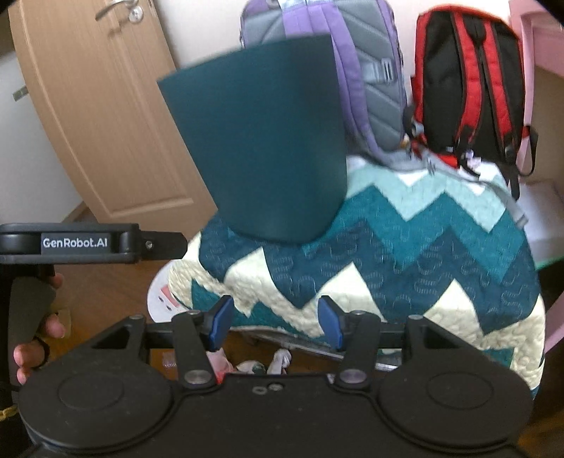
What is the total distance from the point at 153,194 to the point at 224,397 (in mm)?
1090

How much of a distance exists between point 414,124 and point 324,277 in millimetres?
368

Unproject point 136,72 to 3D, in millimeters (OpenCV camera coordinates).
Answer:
(-452, -532, 626)

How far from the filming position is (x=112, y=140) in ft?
2.69

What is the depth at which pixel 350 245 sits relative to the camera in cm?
38.7

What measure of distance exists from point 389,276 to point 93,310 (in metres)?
1.21

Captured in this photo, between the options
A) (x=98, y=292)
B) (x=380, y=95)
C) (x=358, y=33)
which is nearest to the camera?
(x=358, y=33)

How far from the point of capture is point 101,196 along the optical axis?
3.404ft

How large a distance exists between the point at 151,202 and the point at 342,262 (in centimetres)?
93.3

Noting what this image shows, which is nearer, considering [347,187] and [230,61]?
[230,61]

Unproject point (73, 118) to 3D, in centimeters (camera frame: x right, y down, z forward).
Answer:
(-84.2, -49.6, 74.5)

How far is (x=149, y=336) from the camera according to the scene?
3.23 inches

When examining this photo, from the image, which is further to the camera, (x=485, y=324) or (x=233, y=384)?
(x=485, y=324)

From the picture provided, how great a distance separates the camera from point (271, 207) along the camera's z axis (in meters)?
0.37

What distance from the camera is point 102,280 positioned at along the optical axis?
1101mm

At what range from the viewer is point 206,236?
48.5cm

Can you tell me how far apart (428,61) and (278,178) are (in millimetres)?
437

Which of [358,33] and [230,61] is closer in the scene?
[230,61]

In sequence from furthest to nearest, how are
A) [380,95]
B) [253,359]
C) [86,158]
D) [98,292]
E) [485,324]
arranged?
[98,292] > [86,158] > [253,359] > [380,95] > [485,324]

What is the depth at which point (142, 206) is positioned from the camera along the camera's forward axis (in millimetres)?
1050

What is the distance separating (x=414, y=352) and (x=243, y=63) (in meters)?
0.27

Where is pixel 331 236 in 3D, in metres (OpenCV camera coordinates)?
(0.084, -0.004, 0.410)

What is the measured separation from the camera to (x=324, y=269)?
36.6 centimetres
